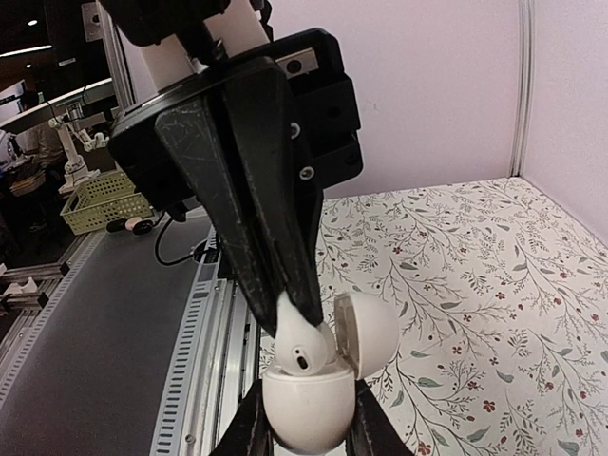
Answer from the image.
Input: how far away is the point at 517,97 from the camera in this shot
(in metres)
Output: 0.72 metres
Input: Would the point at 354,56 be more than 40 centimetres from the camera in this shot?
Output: yes
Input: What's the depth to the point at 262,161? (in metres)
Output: 0.09 metres
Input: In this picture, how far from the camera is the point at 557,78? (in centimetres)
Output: 56 centimetres
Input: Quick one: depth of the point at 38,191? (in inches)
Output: 94 inches
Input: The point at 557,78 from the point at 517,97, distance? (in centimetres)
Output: 16 centimetres
